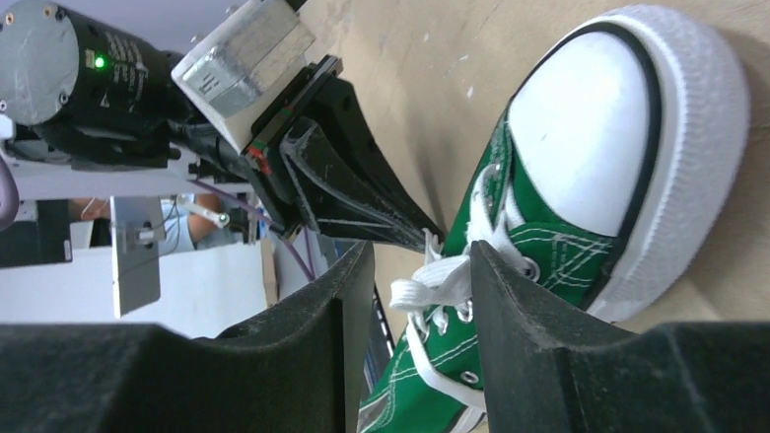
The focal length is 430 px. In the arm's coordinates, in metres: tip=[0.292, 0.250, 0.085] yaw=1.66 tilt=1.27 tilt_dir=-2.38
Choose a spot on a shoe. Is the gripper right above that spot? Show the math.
Shoe: at (604, 172)
Where the gripper would land: (577, 234)
Error right in the image ≈ 0.047 m
Error up in the image ≈ 0.026 m
Image right, in the arm's axes = (cos(yaw), sin(yaw)) = (cos(1.66), sin(1.66)) = (-0.089, 0.996)
Image up, in the arm's axes = (-sin(yaw), cos(yaw)) = (-0.996, -0.089)
Move = error right * image right + error up * image up = 0.047 * (-0.089, 0.996) + 0.026 * (-0.996, -0.089) = (-0.030, 0.044) m
Target = tip + move = (0.292, 0.250) + (-0.030, 0.044) = (0.262, 0.294) m
Distance to move = sqrt((-0.030)^2 + 0.044^2) = 0.053 m
Lined up (within 0.02 m)? 0.053 >= 0.02, so no
